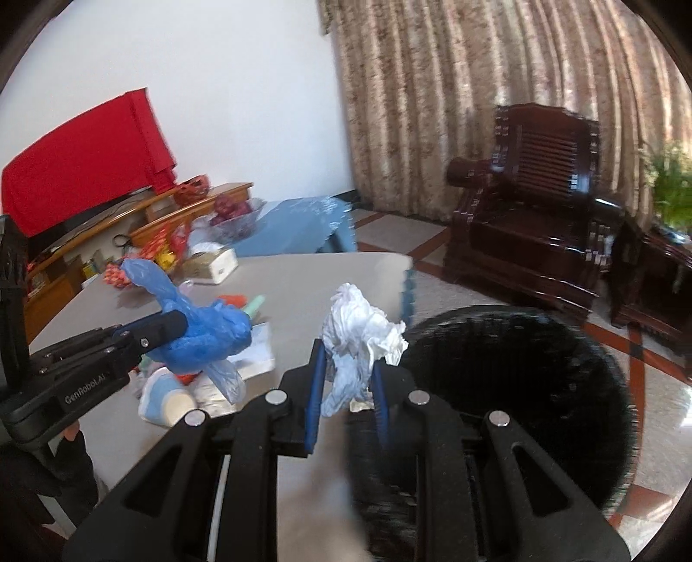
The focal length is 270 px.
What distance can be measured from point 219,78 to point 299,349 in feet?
6.941

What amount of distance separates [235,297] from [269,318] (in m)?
0.086

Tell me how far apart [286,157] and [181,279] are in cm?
179.6

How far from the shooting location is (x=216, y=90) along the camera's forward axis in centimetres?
140.1

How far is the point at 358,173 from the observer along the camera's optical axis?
2.497m

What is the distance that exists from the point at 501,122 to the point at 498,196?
477 mm

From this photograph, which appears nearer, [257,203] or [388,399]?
[388,399]

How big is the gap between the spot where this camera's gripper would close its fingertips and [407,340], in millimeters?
194

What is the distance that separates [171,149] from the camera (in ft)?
4.463

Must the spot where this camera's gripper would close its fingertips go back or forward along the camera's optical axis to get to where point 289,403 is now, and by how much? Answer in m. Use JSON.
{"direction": "back", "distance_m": 0.053}

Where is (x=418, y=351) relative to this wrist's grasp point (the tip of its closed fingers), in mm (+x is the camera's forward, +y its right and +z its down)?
(180, 85, 46)

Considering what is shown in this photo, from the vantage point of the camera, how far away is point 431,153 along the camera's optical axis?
71.38 inches

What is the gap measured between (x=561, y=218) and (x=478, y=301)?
71.1cm

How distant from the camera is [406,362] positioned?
299mm

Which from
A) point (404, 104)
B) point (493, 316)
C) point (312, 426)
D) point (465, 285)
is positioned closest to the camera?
point (312, 426)

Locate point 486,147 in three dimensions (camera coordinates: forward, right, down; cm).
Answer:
(148.3, 97.1, -94.9)

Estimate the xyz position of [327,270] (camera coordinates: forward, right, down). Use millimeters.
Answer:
(544, -40, -26)

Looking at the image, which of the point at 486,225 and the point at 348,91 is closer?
the point at 486,225

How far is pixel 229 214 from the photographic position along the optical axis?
76.7 cm

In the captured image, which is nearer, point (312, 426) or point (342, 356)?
point (312, 426)

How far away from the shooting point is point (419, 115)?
171.1 cm

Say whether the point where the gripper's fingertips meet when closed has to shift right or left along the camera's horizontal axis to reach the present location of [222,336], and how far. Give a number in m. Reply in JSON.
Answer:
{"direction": "left", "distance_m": 0.085}

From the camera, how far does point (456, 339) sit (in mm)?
329

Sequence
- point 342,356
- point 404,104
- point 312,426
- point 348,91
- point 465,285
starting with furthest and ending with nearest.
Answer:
point 348,91, point 404,104, point 465,285, point 342,356, point 312,426

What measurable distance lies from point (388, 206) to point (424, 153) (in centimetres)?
63.6

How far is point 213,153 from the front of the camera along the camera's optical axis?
160.1cm

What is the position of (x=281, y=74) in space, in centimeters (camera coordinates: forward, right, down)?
(169.2, -55.9, -178.3)
